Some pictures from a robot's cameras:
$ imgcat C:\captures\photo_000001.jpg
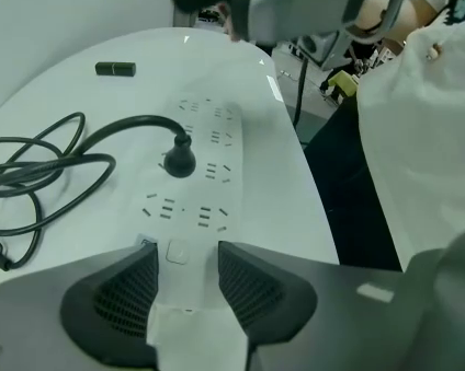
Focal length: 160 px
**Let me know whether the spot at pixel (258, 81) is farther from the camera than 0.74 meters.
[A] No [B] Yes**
A

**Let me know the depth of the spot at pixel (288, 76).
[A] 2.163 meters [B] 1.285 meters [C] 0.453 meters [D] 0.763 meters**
A

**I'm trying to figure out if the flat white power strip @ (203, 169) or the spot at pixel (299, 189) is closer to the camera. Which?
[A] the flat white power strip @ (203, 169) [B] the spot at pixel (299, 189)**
A

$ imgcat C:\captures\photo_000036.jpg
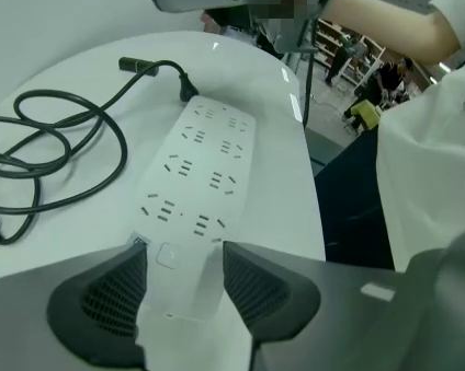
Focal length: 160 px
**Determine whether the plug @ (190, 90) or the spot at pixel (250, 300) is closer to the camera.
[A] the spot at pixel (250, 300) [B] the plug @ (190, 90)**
A

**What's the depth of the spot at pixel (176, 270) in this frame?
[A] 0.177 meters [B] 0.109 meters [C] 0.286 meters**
B

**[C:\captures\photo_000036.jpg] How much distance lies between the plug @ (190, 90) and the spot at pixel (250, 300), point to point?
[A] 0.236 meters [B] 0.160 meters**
A

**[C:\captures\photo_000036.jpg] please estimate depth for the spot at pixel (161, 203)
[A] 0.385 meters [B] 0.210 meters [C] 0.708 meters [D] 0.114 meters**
D

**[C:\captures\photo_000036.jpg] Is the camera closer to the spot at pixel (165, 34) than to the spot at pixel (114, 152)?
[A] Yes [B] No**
B

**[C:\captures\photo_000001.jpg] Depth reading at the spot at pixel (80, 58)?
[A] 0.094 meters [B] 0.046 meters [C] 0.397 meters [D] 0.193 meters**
D

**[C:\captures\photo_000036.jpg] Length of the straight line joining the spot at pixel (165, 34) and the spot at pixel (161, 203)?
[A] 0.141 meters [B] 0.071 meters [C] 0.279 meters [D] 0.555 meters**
D

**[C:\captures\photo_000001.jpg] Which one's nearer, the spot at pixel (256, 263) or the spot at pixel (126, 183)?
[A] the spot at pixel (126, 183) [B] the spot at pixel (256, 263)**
B

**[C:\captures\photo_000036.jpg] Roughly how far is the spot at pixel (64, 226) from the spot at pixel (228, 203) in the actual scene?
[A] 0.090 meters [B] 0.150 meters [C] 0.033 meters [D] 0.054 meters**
B

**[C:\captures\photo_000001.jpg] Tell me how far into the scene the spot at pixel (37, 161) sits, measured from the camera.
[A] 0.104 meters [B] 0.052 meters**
A

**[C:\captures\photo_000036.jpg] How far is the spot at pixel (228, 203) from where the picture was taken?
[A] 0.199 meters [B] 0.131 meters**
B

